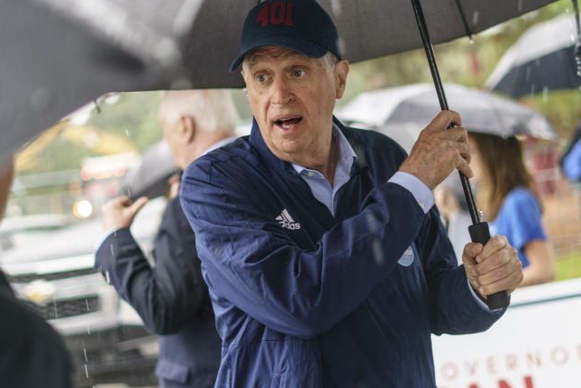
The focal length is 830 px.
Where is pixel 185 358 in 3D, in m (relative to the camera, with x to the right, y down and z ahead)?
(-0.49, 0.77, 3.90)

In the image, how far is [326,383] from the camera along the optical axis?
235 centimetres

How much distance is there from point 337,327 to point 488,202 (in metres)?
3.10

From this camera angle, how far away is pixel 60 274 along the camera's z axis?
9307mm

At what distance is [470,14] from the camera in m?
3.29

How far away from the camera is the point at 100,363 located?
863 cm

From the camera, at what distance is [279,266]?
7.31ft

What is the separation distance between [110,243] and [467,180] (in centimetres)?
191

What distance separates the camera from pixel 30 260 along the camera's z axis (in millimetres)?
9707

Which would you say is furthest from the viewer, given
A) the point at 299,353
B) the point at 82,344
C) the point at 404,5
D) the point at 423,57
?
the point at 423,57

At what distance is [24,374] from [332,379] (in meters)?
1.28

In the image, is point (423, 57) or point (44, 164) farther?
point (44, 164)

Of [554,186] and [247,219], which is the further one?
[554,186]

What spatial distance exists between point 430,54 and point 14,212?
74.4ft

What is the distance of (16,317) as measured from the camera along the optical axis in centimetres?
127

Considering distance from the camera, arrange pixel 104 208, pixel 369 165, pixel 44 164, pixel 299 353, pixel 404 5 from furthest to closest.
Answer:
pixel 44 164 > pixel 104 208 > pixel 404 5 > pixel 369 165 > pixel 299 353

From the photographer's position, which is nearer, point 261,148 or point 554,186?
point 261,148

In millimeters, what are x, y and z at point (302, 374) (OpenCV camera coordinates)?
(34, 499, 2297)

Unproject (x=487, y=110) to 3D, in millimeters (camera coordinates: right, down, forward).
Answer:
(1273, -538, 5350)

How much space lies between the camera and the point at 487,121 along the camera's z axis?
5199 mm

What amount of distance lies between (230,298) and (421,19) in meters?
1.15

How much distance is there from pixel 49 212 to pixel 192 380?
2501 cm

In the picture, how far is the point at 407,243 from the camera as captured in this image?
2231 mm
